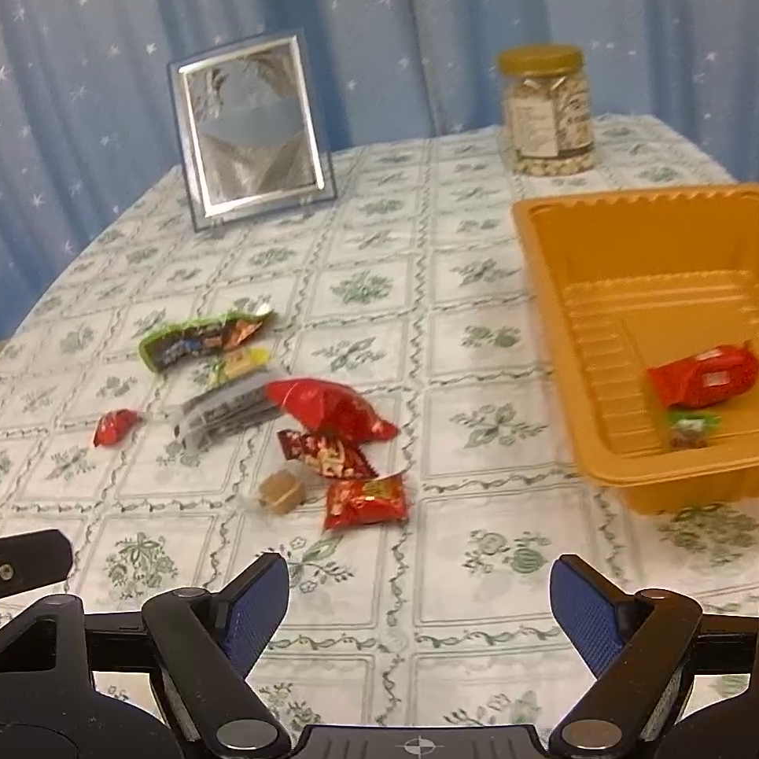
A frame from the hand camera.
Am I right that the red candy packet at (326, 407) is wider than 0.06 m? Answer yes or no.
No
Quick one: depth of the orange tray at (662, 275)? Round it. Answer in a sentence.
The distance from the camera to the orange tray at (662, 275) is 0.42 m.
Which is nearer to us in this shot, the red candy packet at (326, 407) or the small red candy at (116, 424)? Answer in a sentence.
In the depth comparison of the red candy packet at (326, 407) and the small red candy at (116, 424), the closer one is the red candy packet.
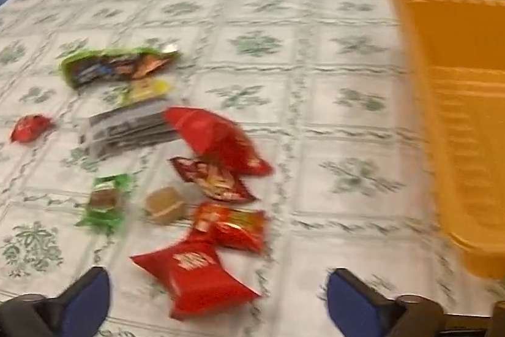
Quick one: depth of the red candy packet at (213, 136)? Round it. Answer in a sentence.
The distance from the camera to the red candy packet at (213, 136) is 0.27 m.
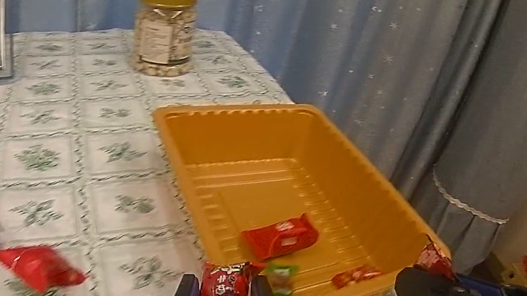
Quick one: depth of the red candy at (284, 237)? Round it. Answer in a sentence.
The distance from the camera to the red candy at (284, 237) is 0.37 m.
